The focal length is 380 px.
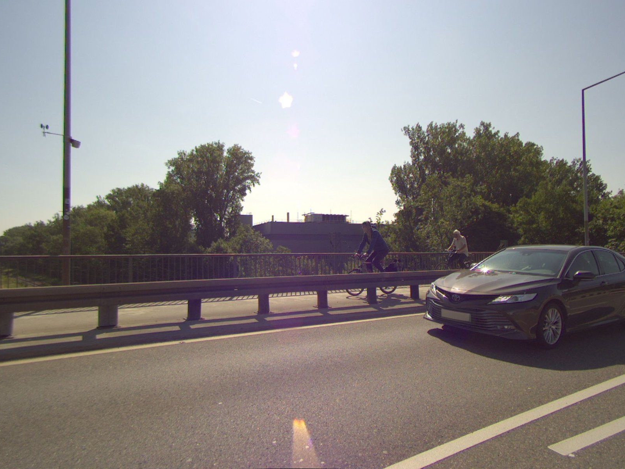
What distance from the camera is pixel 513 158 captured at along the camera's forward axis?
224 feet

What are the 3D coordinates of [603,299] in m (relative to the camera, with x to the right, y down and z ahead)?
(4.77, 1.03, 6.47)

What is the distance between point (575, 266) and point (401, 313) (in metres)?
3.31

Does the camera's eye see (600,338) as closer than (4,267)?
Yes

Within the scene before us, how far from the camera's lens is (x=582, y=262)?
7.34 m

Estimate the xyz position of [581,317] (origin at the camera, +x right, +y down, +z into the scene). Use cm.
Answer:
(422, 125, 620)

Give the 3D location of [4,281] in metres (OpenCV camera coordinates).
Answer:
(-5.98, 0.88, 7.25)

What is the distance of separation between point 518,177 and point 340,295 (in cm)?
6955

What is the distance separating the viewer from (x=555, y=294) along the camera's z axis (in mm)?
5888

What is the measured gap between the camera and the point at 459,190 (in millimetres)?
50201

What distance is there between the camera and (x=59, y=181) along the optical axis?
314 inches

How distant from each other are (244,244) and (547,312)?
178 feet

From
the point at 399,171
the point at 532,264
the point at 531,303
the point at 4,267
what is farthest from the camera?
the point at 399,171

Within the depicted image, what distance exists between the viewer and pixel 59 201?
26.1 feet

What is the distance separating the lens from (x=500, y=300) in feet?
20.1

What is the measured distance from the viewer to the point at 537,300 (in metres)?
5.88

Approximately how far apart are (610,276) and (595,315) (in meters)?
0.63

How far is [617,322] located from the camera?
24.5 ft

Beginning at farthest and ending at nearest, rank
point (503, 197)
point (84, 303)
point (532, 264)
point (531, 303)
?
point (503, 197), point (532, 264), point (531, 303), point (84, 303)

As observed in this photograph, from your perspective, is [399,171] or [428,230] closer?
[428,230]

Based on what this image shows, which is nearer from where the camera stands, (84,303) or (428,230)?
(84,303)

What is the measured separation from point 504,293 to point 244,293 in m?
4.30

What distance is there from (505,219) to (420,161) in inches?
1065
